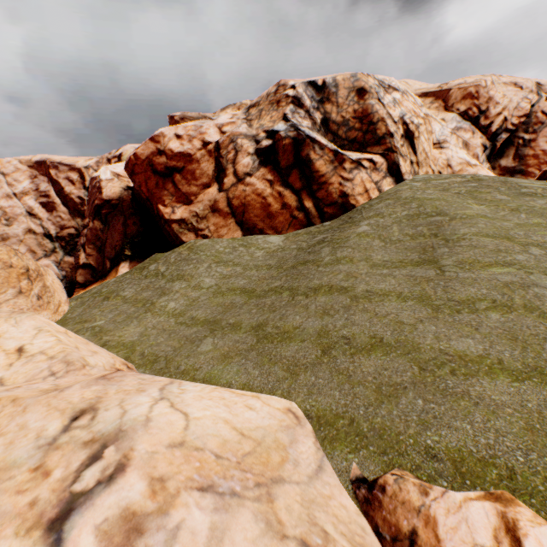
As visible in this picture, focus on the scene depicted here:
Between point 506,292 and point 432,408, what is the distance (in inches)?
244

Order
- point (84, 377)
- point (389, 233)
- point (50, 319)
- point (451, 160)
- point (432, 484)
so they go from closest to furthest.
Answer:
point (432, 484) → point (84, 377) → point (389, 233) → point (50, 319) → point (451, 160)

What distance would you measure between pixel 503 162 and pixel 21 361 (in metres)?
55.7

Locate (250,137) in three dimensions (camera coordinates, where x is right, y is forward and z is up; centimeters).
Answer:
(-208, 2512, 1252)

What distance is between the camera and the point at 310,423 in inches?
283

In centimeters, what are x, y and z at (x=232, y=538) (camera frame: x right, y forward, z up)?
(-59, 398, -385)

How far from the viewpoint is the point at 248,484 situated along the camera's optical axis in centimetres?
492

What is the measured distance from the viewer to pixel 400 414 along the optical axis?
259 inches

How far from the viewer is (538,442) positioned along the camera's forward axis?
17.3 ft

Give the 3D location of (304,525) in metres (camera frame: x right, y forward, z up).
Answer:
(0.52, 4.54, -4.17)

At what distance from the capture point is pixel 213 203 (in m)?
24.5

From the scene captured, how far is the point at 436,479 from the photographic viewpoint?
17.3 feet

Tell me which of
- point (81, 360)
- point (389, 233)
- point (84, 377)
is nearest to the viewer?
point (84, 377)

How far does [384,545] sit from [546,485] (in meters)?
2.96

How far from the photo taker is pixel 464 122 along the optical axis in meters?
37.6

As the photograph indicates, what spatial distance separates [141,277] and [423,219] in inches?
849

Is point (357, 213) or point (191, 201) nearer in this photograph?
point (357, 213)

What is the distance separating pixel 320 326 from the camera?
35.2 ft

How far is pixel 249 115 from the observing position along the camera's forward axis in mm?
27297

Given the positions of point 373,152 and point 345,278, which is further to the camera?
point 373,152

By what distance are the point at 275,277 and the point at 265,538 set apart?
43.8 feet

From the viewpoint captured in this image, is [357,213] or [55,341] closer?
[55,341]

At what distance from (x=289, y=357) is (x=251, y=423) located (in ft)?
11.4
